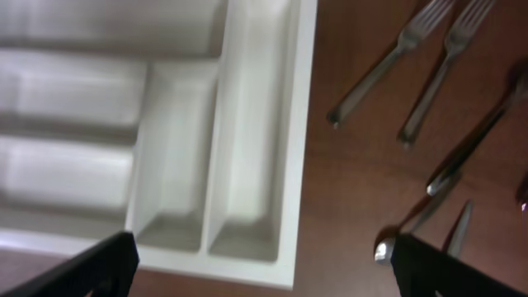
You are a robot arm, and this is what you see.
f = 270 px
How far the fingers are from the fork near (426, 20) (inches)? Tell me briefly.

Distance from the fingertips to the fork near (426, 20): 14.0 in.

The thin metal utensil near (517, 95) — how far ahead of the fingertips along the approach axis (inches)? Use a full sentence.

In the pointing direction, the distance still to close between the jaws and the thin metal utensil near (517, 95) is 9.1 in.

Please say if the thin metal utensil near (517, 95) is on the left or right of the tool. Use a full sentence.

The thin metal utensil near (517, 95) lies to the gripper's right.

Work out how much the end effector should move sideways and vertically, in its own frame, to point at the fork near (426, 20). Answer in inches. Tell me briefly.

You'd move 7.8 in to the right and 3.1 in up.

